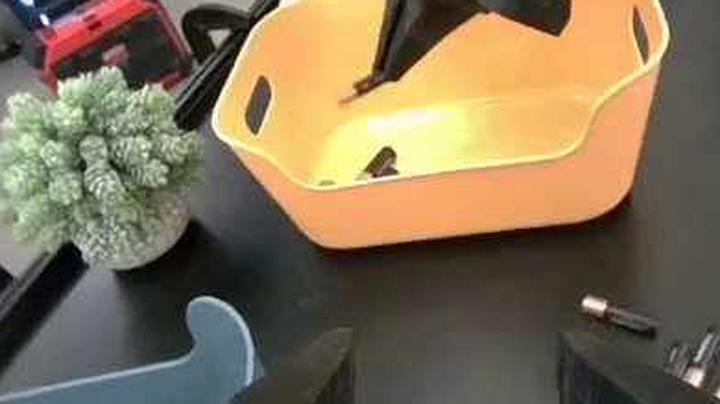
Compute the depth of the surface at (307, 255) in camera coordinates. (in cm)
That's 48.2cm.
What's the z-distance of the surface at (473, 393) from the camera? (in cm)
35.1cm.
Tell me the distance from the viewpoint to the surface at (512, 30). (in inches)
About 19.5in from the camera.
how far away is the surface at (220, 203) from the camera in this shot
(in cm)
It's about 56.7cm away.
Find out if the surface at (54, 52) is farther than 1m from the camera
Yes
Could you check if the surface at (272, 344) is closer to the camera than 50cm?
Yes
